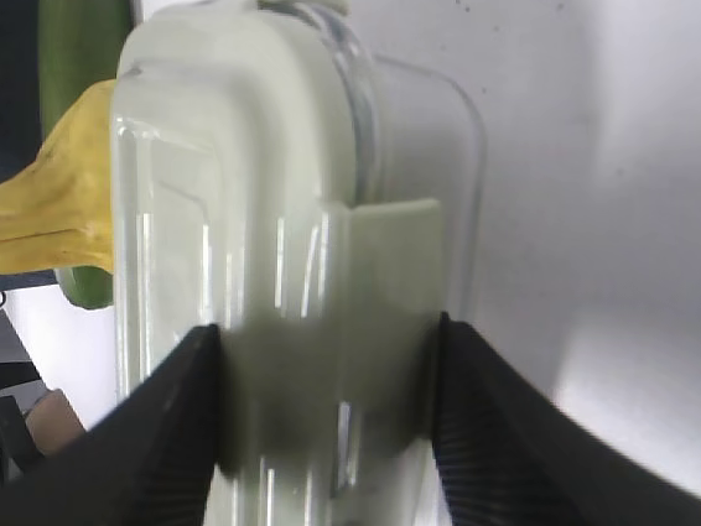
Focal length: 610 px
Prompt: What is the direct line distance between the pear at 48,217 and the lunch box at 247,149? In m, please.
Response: About 0.128 metres.

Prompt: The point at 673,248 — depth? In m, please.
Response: About 0.109 metres.

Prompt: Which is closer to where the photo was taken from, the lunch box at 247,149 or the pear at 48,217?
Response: The lunch box.

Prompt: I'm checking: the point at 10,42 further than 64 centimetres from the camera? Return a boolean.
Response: False

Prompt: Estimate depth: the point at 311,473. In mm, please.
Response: About 98 millimetres.

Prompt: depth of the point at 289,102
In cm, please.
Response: About 9.1 centimetres.

